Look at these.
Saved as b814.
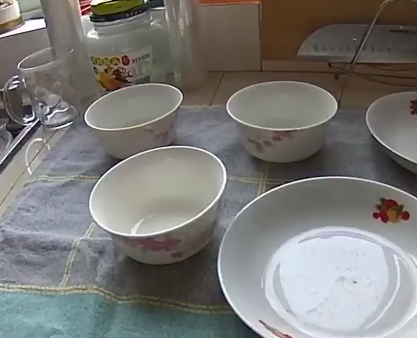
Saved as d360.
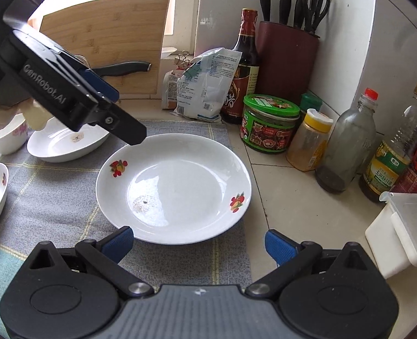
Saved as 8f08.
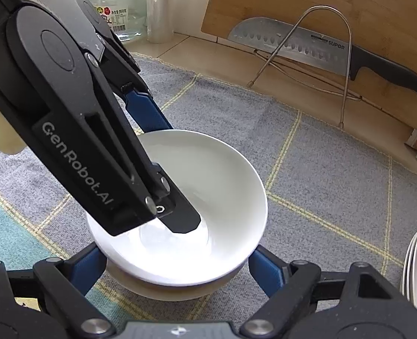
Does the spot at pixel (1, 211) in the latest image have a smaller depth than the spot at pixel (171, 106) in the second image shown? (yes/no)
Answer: yes
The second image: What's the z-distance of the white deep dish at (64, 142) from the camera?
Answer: ~30.5 centimetres
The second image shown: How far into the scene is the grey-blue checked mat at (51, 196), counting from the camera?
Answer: ~21.7 centimetres
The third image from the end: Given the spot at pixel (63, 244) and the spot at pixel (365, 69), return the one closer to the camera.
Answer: the spot at pixel (63, 244)
